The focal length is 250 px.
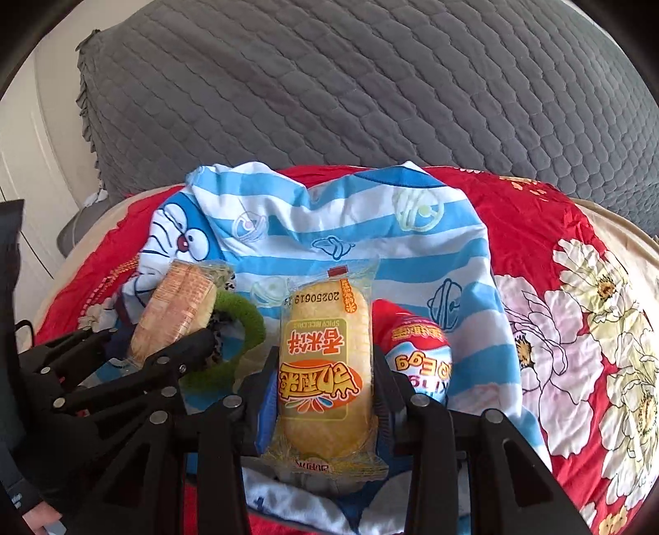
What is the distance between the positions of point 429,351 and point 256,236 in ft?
0.597

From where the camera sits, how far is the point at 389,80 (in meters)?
0.303

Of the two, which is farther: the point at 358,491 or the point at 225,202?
the point at 225,202

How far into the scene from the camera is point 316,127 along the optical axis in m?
0.378

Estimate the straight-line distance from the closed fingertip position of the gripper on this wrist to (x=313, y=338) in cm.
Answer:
3.3

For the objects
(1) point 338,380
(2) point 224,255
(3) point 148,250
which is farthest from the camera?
(2) point 224,255

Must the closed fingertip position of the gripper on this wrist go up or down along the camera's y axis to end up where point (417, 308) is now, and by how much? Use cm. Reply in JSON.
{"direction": "up", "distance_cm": 2.1}

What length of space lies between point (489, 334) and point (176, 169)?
61.5 cm

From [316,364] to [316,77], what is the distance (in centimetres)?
44.1

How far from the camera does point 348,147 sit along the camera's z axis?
0.394 metres

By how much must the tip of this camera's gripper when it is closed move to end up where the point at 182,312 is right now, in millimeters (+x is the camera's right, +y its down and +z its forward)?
(-90, -21, 7)

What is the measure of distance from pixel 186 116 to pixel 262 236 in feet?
1.316

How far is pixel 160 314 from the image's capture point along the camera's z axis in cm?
13.4

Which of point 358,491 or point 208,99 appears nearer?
point 358,491

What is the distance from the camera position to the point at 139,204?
35.9 centimetres

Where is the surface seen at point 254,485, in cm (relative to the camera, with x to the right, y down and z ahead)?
(-3.6, 9.6, 9.1)

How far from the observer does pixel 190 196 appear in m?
0.211

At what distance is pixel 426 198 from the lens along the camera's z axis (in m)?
0.164

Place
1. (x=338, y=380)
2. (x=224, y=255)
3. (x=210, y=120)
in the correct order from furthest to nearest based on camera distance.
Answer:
1. (x=210, y=120)
2. (x=224, y=255)
3. (x=338, y=380)

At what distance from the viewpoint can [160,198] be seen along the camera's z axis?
35.2 cm

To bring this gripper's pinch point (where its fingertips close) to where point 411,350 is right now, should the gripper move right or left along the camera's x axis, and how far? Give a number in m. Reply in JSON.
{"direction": "right", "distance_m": 0.039}

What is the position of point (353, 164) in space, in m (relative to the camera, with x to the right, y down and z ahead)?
(0.046, -0.221, 0.414)

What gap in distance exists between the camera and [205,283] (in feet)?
0.496

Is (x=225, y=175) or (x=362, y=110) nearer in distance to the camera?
(x=225, y=175)

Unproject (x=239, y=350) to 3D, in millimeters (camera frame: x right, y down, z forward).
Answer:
(-63, 45, 170)

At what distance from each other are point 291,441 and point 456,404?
3.52 inches

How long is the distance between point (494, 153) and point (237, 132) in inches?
19.16
